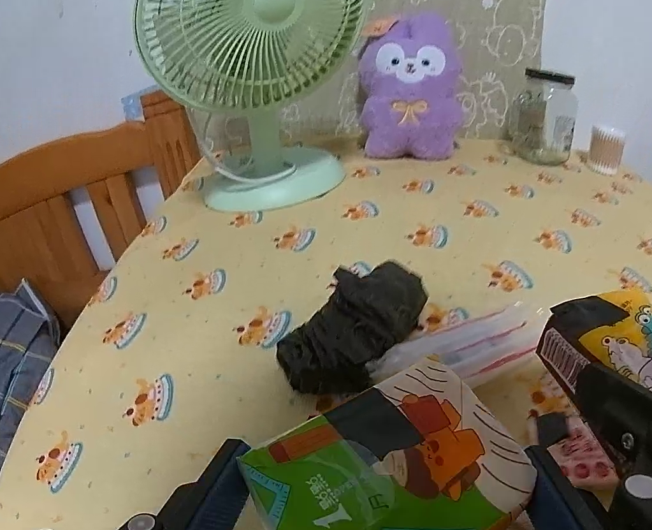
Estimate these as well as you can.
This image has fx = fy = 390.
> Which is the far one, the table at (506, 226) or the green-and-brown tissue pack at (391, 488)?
the table
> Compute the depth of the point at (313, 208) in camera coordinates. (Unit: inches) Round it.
16in
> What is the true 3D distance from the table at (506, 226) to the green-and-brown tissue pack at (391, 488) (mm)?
308mm
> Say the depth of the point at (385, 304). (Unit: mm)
210mm
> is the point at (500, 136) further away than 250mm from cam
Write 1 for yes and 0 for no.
1
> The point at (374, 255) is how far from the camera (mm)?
313mm
